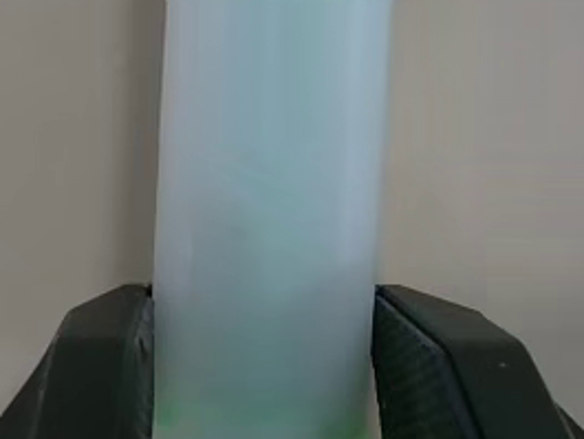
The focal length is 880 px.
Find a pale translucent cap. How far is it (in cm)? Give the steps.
Location: (269, 318)
Edges: (164, 103), (384, 114)
Span in pixels = √((384 − 164)² + (114 − 103)²) = 220 px
Physical span ≈ 2.4 cm
Depth = focal length × physical span ÷ span in pixels = 880 × 2.4 ÷ 220 = 9.6 cm
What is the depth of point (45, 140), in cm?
10.2
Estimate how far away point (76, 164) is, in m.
0.100
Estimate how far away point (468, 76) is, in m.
0.092
